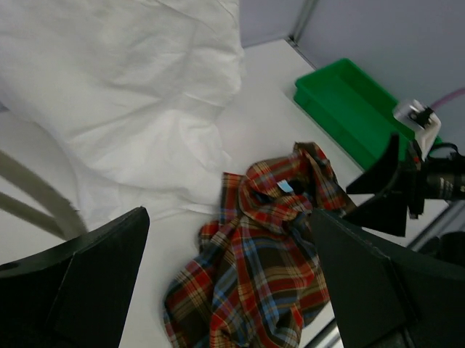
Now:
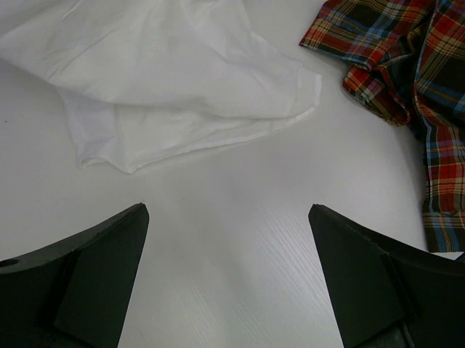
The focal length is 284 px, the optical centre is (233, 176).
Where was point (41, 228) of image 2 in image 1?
hidden
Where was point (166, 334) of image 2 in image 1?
out of view
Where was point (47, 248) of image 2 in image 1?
on the gripper
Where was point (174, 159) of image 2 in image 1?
[157, 229]
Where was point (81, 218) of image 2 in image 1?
hidden
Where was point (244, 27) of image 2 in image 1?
[216, 147]
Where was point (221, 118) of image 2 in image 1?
[195, 204]
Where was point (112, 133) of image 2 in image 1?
[114, 204]
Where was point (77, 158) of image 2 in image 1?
[80, 220]
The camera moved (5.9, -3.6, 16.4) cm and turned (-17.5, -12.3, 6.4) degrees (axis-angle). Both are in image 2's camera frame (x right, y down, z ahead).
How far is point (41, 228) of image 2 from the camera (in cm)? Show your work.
In image 1: hidden, so can't triangulate
Depth ≈ 37.2 cm
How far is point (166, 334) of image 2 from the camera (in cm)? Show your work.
In image 1: out of view, so can't triangulate
Depth ≈ 33.9 cm
